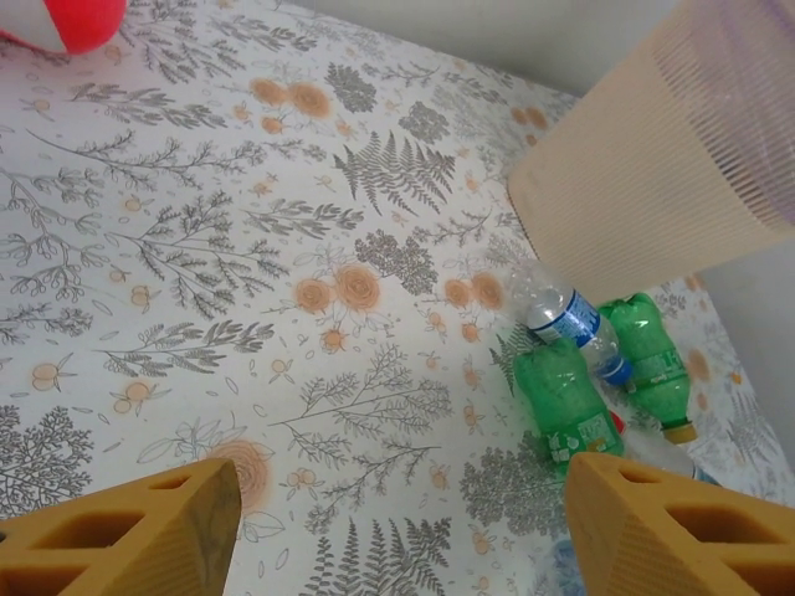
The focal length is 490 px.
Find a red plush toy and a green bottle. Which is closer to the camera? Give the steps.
Red plush toy: pixel (51, 25), depth ≈ 30.3 cm
Green bottle: pixel (658, 385), depth ≈ 49.8 cm
Depths: 30.3 < 49.8
Answer: red plush toy
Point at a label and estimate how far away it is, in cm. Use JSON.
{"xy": [578, 322], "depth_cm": 45.5}
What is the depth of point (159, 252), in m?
0.331
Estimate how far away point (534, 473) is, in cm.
42.5
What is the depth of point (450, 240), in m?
0.486
